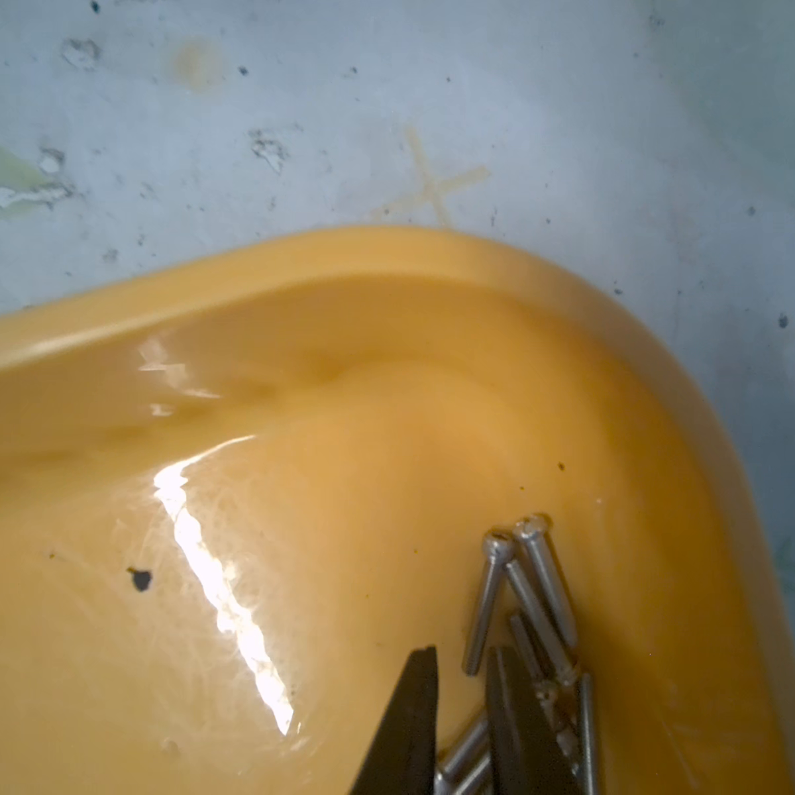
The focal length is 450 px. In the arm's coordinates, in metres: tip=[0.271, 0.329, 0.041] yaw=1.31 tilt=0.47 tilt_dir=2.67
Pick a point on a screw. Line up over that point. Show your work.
Screw: at (499, 548)
Going straight down, the gripper lands at: (443, 613)
Error right in the picture ~ 0.014 m
Error up in the picture ~ 0.017 m
Picture right, in the arm's axes = (cos(yaw), sin(yaw)) = (cos(1.31), sin(1.31)) = (0.258, 0.966)
Picture up, in the arm's axes = (-sin(yaw), cos(yaw)) = (-0.966, 0.258)
Move = error right * picture right + error up * picture up = 0.014 * (0.258, 0.966) + 0.017 * (-0.966, 0.258) = (-0.013, 0.018) m
Goal = tip + move = (0.271, 0.329) + (-0.013, 0.018) = (0.258, 0.347) m
Distance to move = sqrt((-0.013)**2 + 0.018**2) = 0.022 m
Lined up before the move (within 0.02 m)? 0.022 >= 0.02, so no
